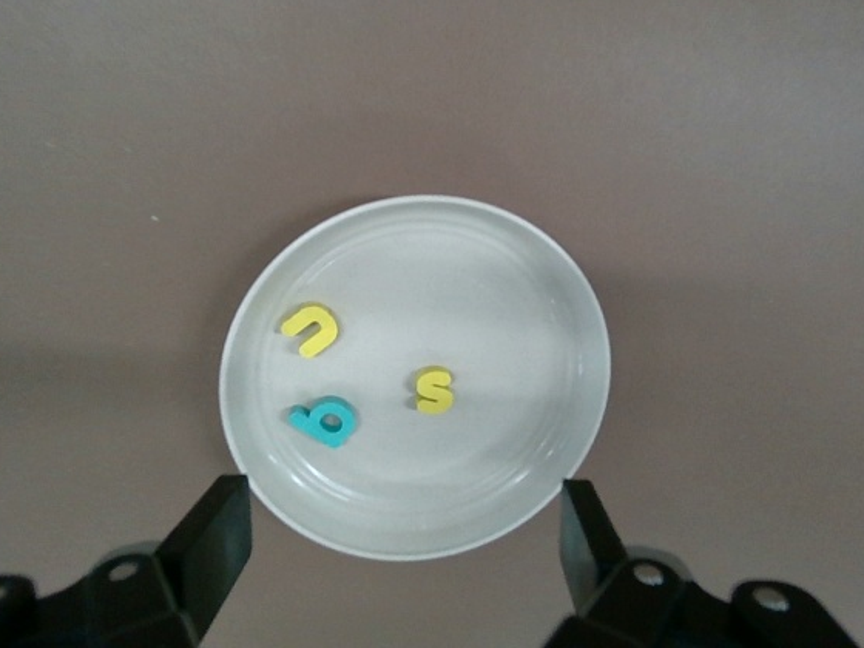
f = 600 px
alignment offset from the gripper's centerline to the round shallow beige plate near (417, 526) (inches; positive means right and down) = -0.2, 3.9
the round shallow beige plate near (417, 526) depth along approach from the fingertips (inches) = 6.4
